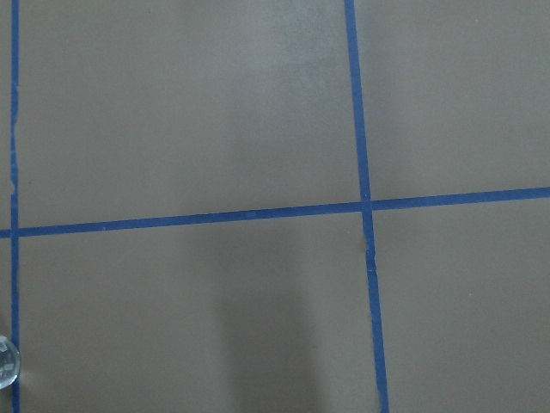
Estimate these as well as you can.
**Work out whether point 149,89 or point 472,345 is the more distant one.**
point 149,89

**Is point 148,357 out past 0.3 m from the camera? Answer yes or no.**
Yes

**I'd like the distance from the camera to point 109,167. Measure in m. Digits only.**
0.451

